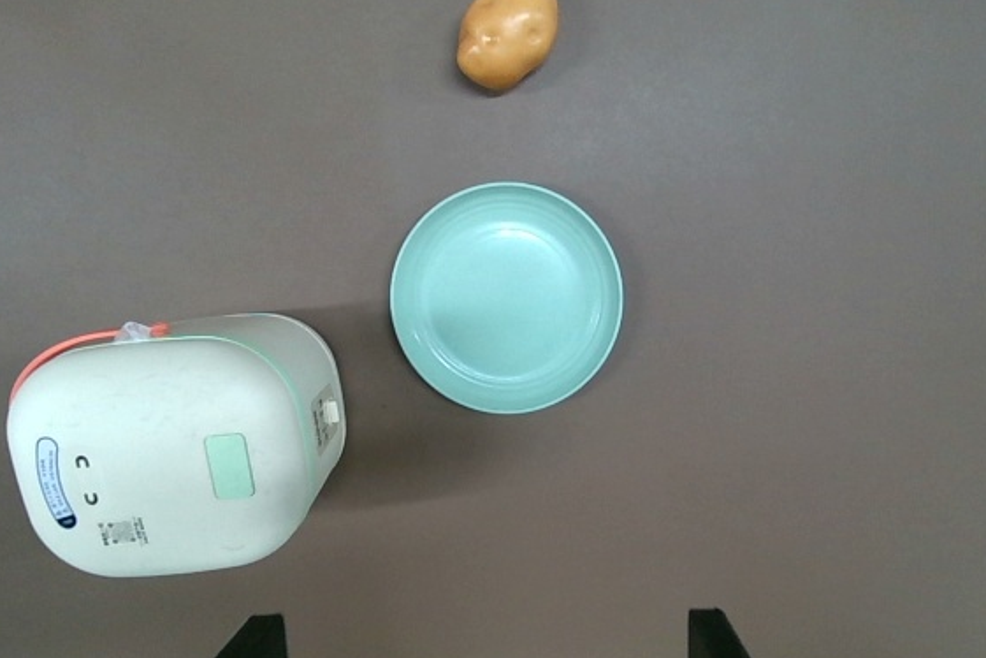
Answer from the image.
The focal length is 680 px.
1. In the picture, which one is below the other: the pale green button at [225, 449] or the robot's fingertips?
the robot's fingertips
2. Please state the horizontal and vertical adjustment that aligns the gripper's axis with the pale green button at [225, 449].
left: 7.6 inches, down: 1.3 inches
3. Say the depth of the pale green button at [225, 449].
about 17.2 inches
